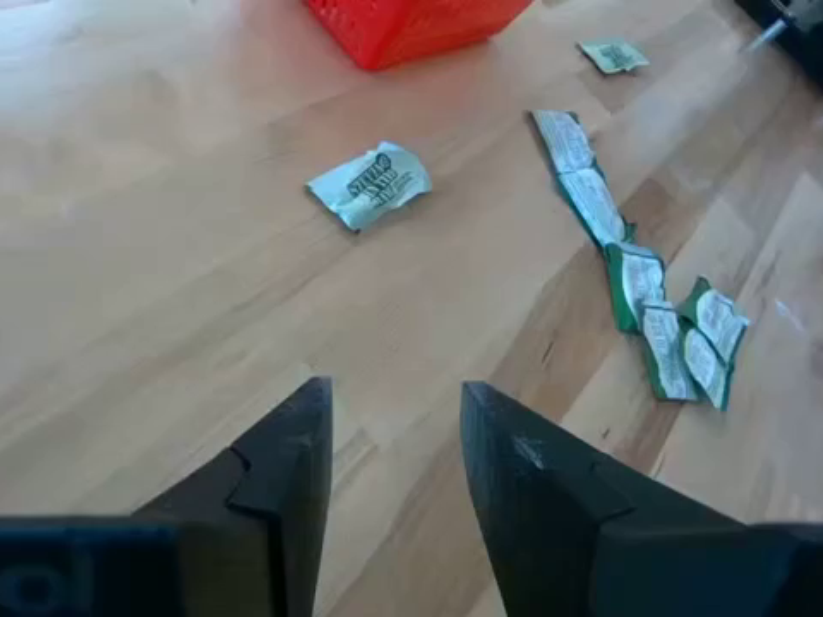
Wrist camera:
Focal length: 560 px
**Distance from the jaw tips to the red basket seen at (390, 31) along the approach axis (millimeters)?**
approx. 190 mm

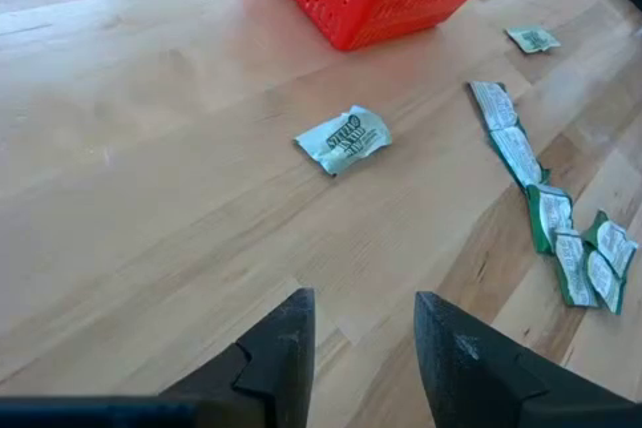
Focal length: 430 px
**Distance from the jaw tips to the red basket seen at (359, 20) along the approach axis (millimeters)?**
approx. 190 mm

